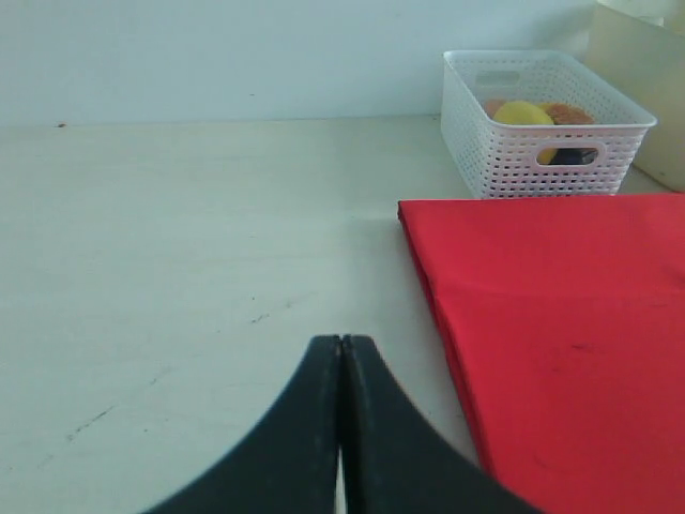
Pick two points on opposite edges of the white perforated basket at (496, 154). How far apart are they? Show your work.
True size ≈ 22.7 cm
Opposite edges: (441, 124), (654, 124)
Size in the image = 654 − 441 = 213 px
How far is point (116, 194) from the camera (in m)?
0.516
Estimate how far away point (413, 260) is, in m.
0.424
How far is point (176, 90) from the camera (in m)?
0.635
